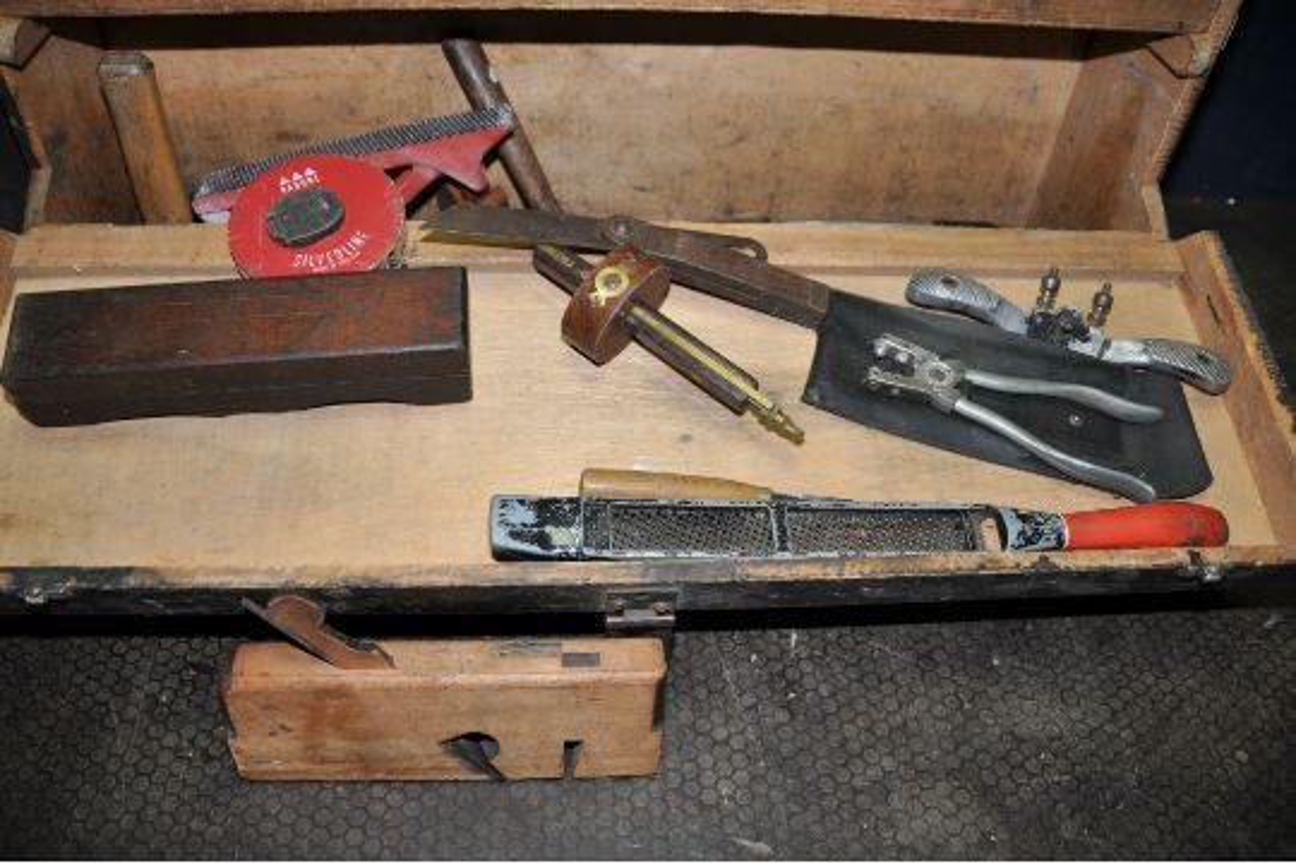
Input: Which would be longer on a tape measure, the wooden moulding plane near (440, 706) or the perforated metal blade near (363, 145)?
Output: The wooden moulding plane.
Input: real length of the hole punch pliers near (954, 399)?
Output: 19.9 centimetres.
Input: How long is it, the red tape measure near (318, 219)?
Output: 11.4 centimetres.
